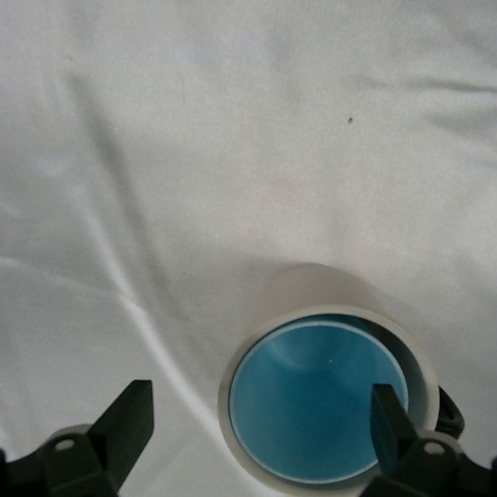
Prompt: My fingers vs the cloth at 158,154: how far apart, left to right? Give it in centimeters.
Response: Just about 6.4 centimeters left.

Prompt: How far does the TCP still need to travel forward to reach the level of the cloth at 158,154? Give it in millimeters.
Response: About 76 millimeters, forward only.

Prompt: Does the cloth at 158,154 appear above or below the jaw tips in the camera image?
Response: In the camera image, the cloth at 158,154 is above the jaw tips.

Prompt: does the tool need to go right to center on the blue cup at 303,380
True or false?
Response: true

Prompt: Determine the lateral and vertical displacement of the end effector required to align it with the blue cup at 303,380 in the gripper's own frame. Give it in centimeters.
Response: Move the gripper 2.0 centimeters right and 2.0 centimeters down.

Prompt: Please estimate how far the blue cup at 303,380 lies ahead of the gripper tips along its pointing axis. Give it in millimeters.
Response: 74 millimeters ahead.

